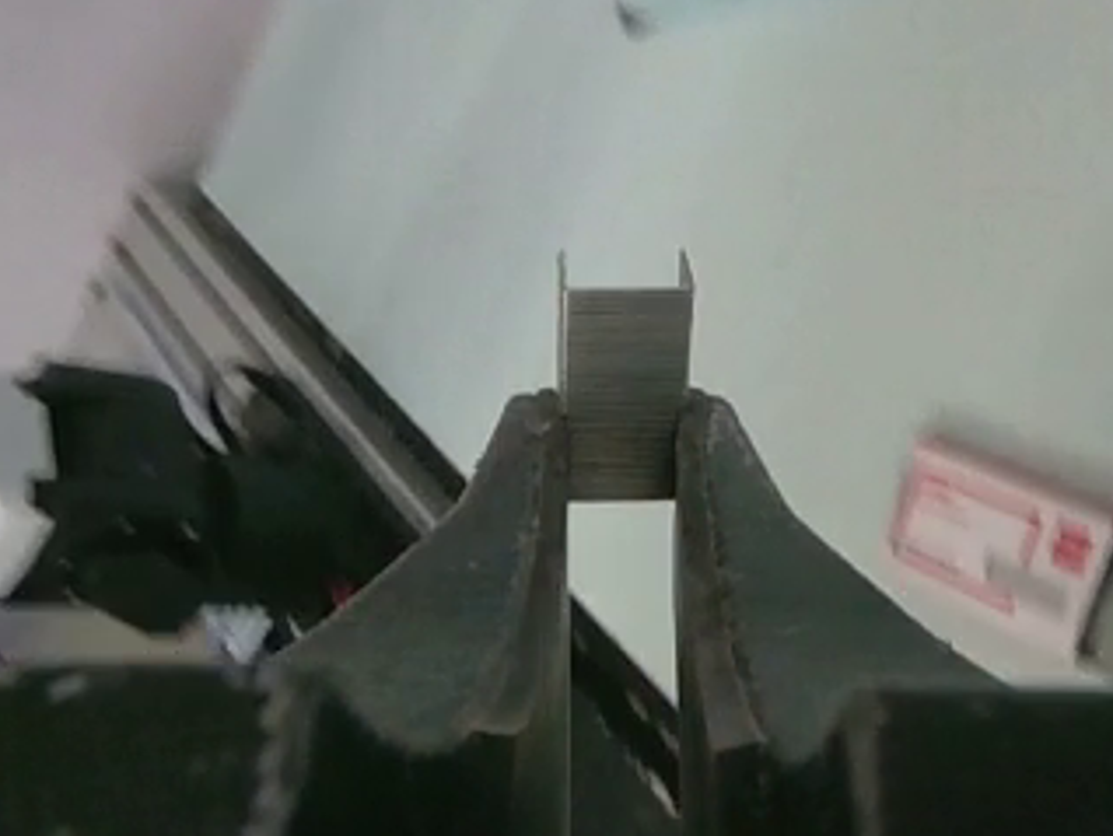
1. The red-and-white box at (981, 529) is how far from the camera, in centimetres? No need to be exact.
It's 38 centimetres away.
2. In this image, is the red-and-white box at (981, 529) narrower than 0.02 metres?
no
